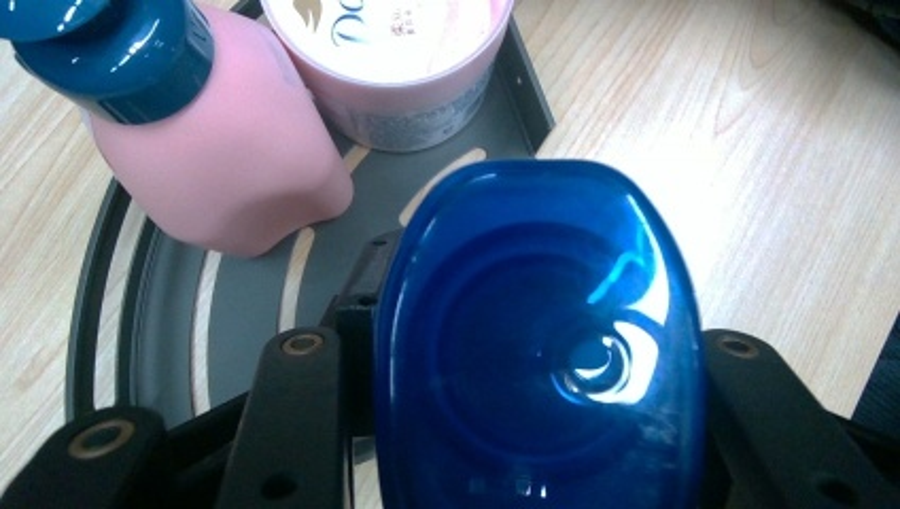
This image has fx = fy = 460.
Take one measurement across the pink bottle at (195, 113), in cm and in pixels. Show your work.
Actual size ≈ 6.2 cm
Edge pixels: (118, 177), (279, 45)
Size in pixels = sqrt((279 - 118)^2 + (177 - 45)^2) = 208 px
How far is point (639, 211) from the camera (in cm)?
7.2
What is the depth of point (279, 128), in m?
0.14
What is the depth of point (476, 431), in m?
0.07
